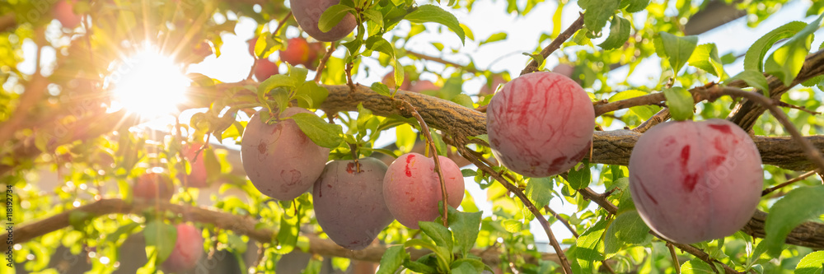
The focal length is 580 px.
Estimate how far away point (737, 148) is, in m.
0.189
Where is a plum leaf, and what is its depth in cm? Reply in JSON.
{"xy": [319, 130], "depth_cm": 28.6}
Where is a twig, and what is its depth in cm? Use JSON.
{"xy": [434, 158], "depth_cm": 26.2}
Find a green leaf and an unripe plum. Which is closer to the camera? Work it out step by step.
Green leaf: at (768, 43), depth ≈ 22.8 cm
Unripe plum: at (696, 178), depth ≈ 18.9 cm
Depths: 18.9 < 22.8
Answer: unripe plum
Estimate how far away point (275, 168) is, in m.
0.308
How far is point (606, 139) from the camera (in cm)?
25.7
